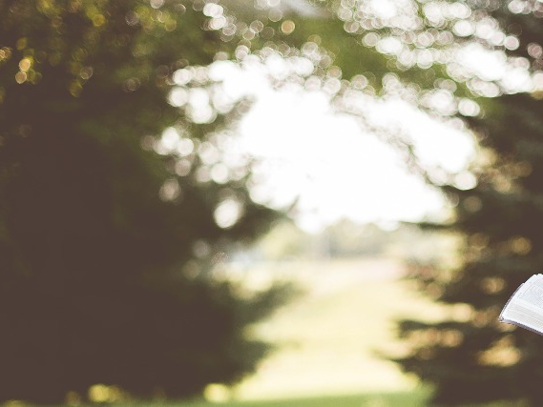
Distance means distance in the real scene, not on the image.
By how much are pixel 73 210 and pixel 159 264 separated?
6.06ft

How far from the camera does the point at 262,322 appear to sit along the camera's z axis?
13.6 meters

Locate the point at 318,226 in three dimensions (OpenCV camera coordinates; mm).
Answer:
(702, 343, 14082)

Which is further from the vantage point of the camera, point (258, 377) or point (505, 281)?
point (258, 377)

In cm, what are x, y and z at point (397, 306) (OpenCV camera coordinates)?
(488, 401, 3624)

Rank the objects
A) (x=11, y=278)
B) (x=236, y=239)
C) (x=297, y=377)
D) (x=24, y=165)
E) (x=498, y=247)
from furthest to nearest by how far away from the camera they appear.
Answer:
1. (x=297, y=377)
2. (x=236, y=239)
3. (x=11, y=278)
4. (x=498, y=247)
5. (x=24, y=165)

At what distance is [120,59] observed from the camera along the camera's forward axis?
8322 mm

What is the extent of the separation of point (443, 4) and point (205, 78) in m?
3.35

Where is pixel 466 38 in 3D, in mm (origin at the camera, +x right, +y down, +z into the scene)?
(2215, -1891, 10547)

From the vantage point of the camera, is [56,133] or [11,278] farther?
[11,278]

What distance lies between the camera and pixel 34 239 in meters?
10.6

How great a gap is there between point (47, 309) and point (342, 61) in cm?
471

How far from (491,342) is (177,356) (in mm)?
5510

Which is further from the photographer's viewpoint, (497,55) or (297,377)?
(297,377)

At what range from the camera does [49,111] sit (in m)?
7.51

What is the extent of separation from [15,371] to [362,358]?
18.2 m

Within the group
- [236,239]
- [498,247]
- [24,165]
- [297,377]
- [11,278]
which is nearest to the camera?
[24,165]

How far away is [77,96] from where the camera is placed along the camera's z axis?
8.44 metres

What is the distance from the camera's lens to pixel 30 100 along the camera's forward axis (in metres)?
6.51

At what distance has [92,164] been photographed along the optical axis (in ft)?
33.3

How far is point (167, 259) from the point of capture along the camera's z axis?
41.0ft

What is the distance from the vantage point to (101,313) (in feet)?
40.3

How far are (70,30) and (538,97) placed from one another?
171 inches
